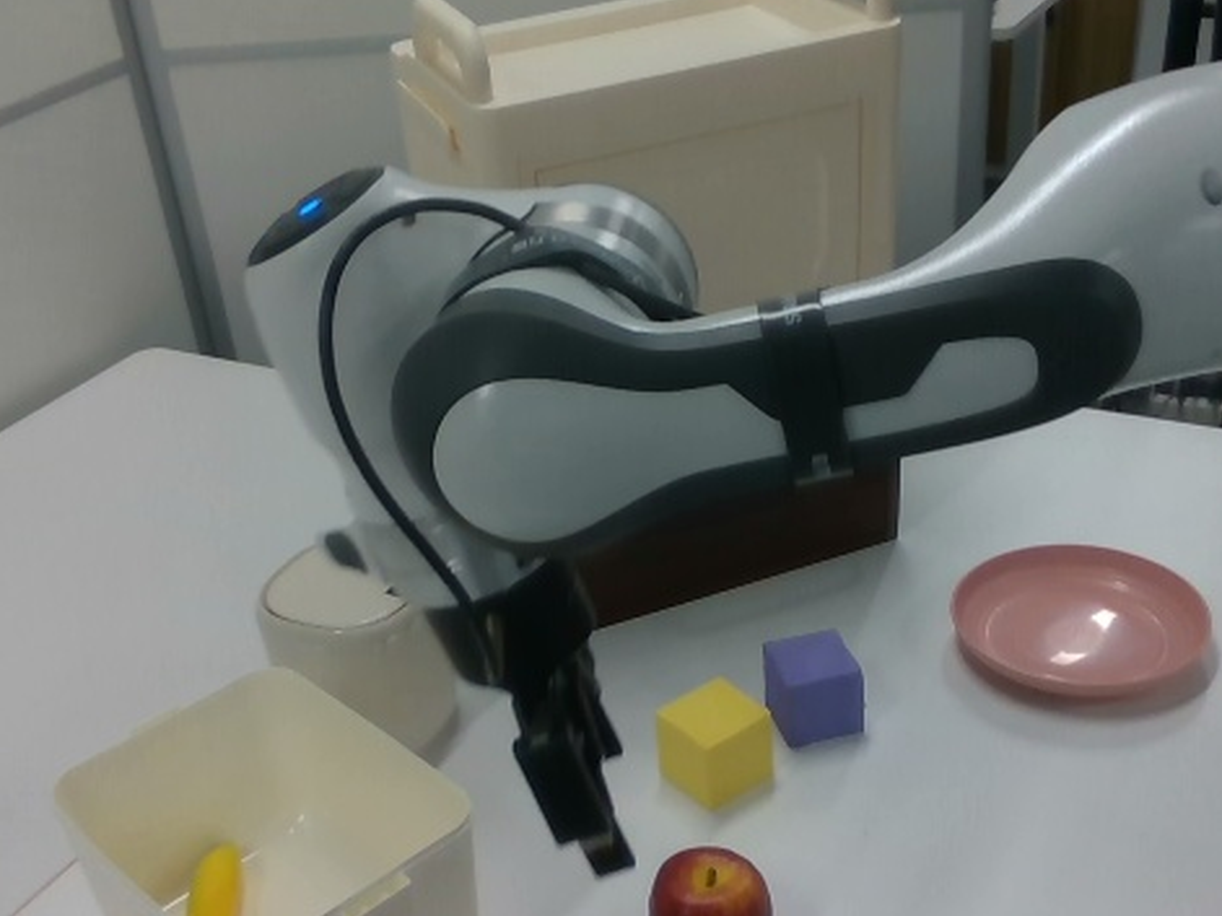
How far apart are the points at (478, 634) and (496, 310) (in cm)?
20.0
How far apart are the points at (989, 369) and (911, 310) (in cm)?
3.4
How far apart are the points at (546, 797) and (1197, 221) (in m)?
0.367
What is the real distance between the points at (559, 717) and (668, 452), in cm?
21.9
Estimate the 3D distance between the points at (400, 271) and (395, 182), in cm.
3.6
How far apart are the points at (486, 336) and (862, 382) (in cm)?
12.9
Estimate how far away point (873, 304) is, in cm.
53.1
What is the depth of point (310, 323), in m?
0.627
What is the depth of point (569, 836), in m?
0.728
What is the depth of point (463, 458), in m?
0.547
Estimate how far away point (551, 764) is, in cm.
71.0
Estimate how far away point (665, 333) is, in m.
0.546
